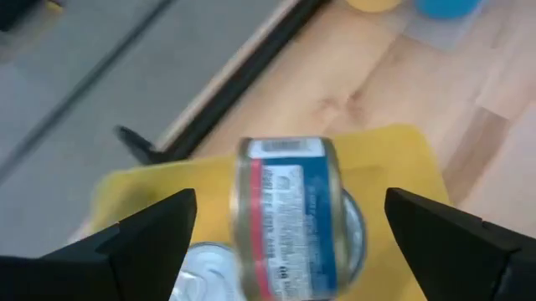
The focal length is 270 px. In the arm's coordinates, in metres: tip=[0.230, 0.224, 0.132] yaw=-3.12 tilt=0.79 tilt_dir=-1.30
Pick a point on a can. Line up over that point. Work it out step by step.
Can: at (291, 226)
Going straight down, the gripper lands at: (295, 200)
Offset right in the picture ≈ 0.001 m
Offset up in the picture ≈ -0.012 m
Picture right, in the arm's axes = (cos(yaw), sin(yaw)) = (cos(-3.12), sin(-3.12)) = (-1.000, -0.022)
Picture up, in the arm's axes = (-sin(yaw), cos(yaw)) = (0.022, -1.000)
Move = offset right × picture right + offset up × picture up = 0.001 × (-1.000, -0.022) + (-0.012) × (0.022, -1.000) = (-0.001, 0.012) m
Goal = tip + move = (0.230, 0.224) + (-0.001, 0.012) = (0.229, 0.236) m
Distance to move = √((-0.001)² + 0.012²) = 0.012 m
Lined up already (within 0.02 m)? 0.012 < 0.02, so yes
